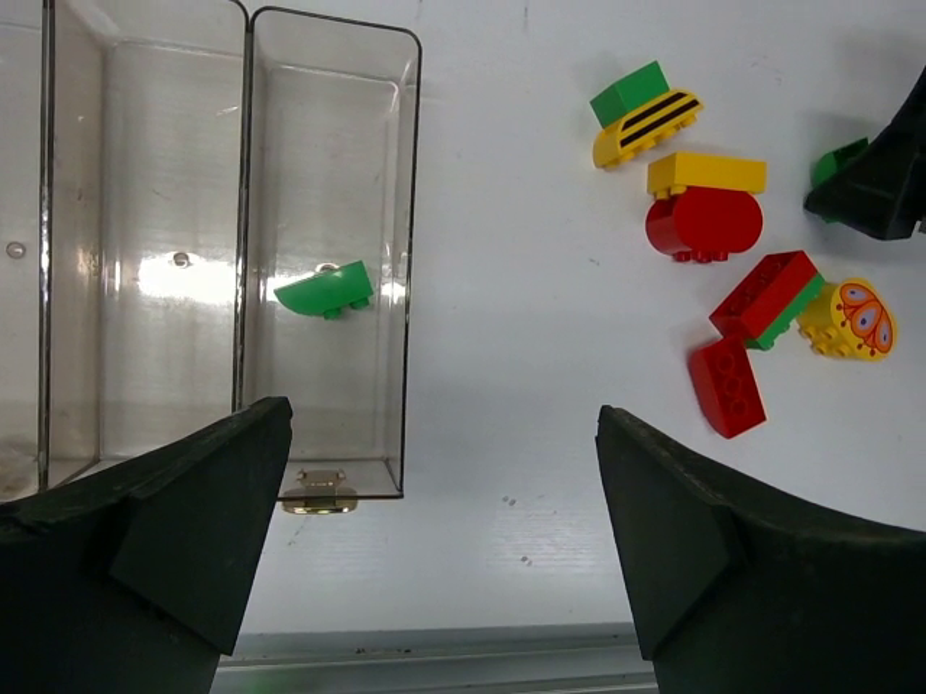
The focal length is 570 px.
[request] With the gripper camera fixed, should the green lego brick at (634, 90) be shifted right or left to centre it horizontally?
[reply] left
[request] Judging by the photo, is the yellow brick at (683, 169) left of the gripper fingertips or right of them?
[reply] right
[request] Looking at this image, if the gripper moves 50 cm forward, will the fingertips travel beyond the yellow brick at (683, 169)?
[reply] yes
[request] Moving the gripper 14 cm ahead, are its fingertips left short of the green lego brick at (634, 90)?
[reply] yes
